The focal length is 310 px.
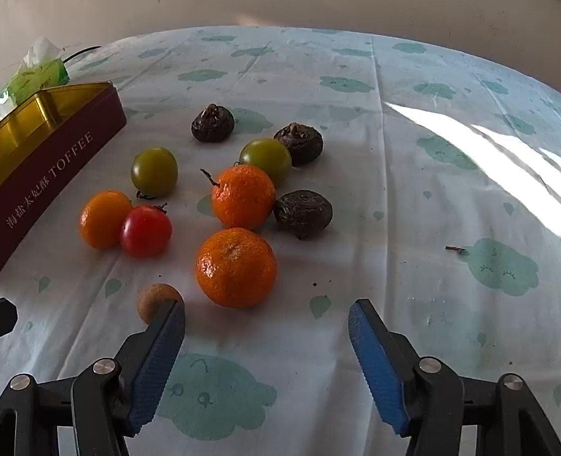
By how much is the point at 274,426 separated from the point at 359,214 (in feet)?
0.465

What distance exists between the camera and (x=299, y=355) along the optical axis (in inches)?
5.80

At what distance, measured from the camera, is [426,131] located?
271 mm

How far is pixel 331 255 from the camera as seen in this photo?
18.6 centimetres

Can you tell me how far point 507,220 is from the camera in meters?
0.198

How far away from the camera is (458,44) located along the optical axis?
571 mm

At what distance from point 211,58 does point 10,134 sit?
31.3cm

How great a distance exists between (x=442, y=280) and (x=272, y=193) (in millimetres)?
118

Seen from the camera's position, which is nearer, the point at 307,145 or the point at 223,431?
the point at 223,431

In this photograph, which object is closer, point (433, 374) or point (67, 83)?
point (433, 374)

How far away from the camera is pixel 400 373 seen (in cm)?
7.3

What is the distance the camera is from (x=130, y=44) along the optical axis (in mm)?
544

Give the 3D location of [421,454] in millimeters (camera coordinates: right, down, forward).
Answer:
(29, 46, 46)

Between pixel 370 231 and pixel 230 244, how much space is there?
0.309ft

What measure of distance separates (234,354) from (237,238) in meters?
0.060

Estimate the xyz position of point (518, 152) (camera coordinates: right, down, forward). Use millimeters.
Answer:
(259, -80, 255)

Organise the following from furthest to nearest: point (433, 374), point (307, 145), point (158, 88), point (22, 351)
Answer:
point (158, 88), point (307, 145), point (22, 351), point (433, 374)

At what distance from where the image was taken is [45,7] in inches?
27.49

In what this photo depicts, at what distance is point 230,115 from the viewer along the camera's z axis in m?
0.262

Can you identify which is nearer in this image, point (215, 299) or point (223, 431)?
point (223, 431)

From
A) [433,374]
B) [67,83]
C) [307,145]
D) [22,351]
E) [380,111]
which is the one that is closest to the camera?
[433,374]

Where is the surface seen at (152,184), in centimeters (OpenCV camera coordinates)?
(-9.0, -3.0, 20.5)

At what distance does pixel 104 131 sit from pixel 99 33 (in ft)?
2.921
